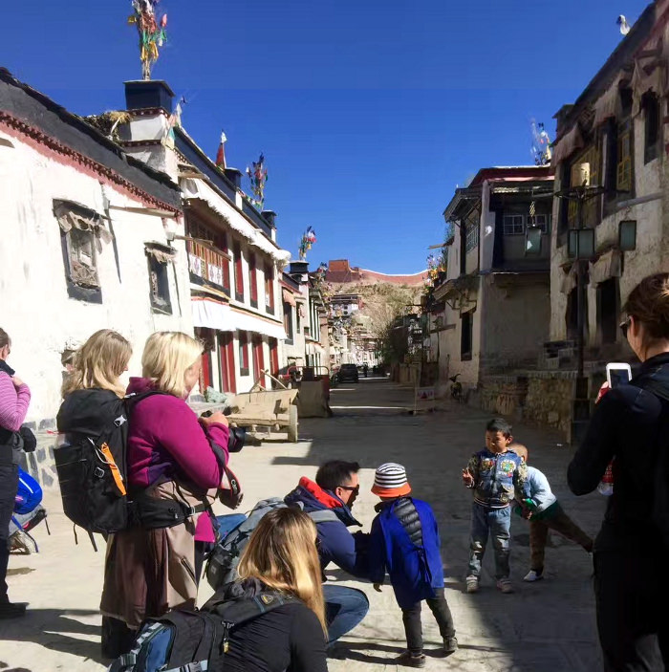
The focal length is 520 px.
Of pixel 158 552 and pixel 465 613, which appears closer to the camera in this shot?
pixel 158 552

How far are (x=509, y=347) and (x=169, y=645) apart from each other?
709 inches

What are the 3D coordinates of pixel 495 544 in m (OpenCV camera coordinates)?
(1.12, 1.45, 3.60)

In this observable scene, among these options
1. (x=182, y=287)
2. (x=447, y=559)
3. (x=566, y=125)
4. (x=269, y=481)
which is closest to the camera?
(x=447, y=559)

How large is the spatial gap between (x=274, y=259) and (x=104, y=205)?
1226cm

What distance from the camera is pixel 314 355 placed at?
3622cm

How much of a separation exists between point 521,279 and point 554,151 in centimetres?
479

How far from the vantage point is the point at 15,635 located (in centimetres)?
310

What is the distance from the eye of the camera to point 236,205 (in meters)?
16.8

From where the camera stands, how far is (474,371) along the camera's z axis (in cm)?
1916

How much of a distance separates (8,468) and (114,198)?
6.79 metres

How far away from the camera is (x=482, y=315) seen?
60.3 feet

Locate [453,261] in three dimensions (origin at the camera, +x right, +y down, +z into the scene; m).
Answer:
(5.30, -3.32, 22.95)

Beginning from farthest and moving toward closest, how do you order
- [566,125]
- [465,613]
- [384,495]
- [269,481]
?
1. [566,125]
2. [269,481]
3. [465,613]
4. [384,495]

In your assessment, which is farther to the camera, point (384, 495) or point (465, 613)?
point (465, 613)

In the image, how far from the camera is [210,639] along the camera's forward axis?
5.13 ft

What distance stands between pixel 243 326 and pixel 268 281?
593cm

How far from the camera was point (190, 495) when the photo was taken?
2344 mm

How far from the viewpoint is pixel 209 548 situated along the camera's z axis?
257 centimetres

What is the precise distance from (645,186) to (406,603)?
32.3 ft

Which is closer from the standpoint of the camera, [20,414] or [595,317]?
[20,414]

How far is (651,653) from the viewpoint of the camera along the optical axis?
1619 millimetres

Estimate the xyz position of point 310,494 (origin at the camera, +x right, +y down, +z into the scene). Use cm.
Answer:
(-13, 83, 270)
